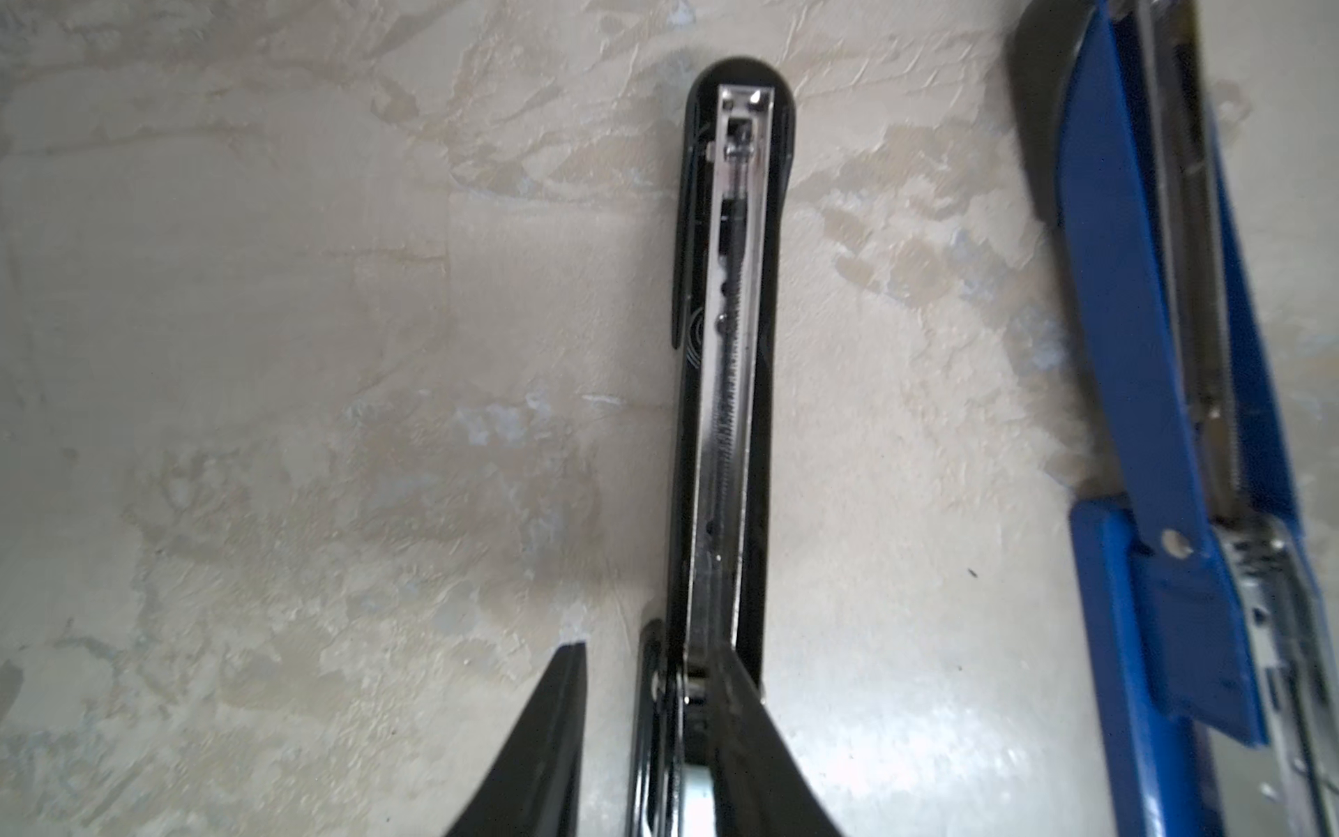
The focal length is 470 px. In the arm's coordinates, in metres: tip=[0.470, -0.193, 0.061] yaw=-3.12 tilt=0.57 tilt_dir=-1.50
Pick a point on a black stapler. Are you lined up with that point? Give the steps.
Black stapler: pixel (727, 364)
Where the gripper would land: (643, 608)
Error right in the image ~ 0.022 m
Error up in the image ~ 0.063 m
Image right, in the arm's axes = (cos(yaw), sin(yaw)) = (cos(-3.12), sin(-3.12)) = (-1.000, -0.022)
Image up, in the arm's axes = (-sin(yaw), cos(yaw)) = (0.022, -1.000)
Move = error right * image right + error up * image up = 0.022 * (-1.000, -0.022) + 0.063 * (0.022, -1.000) = (-0.021, -0.063) m
Goal = tip + move = (0.470, -0.193) + (-0.021, -0.063) = (0.449, -0.256) m
Length of the move = sqrt((-0.021)**2 + (-0.063)**2) = 0.066 m
Lined up (within 0.02 m)? 0.066 >= 0.02, so no
